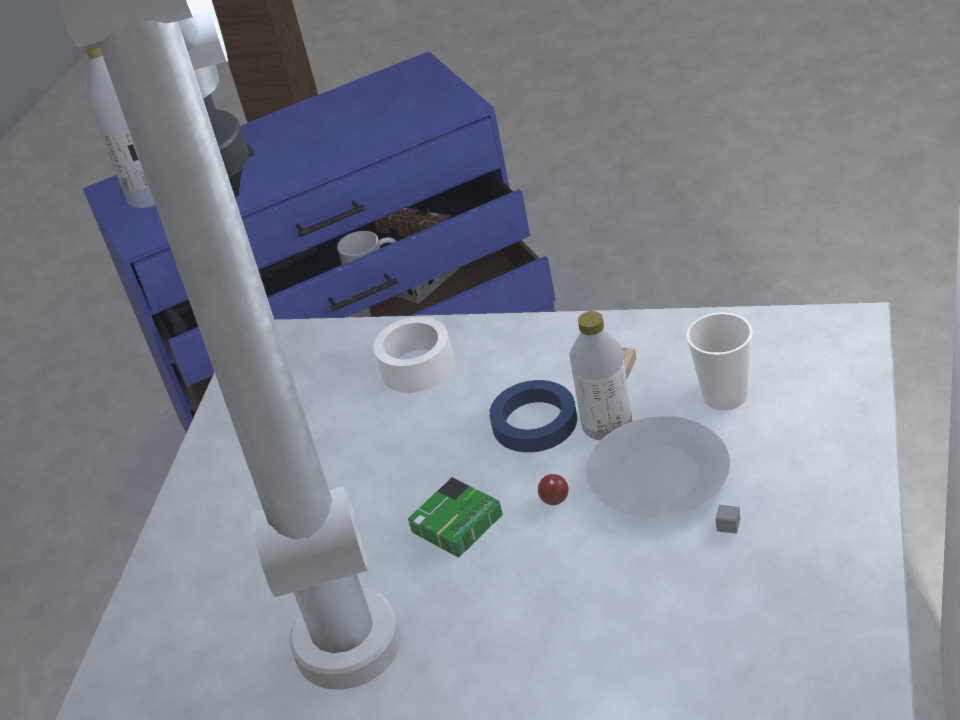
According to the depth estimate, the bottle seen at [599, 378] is 1.75 meters from the camera.
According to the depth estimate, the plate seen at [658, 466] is 1.76 meters from the camera.
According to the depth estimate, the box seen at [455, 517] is 1.72 meters from the camera.
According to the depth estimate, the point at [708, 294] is 3.17 meters from the camera.
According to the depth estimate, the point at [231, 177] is 1.67 meters from the camera.
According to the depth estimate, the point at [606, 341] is 1.74 meters from the camera.
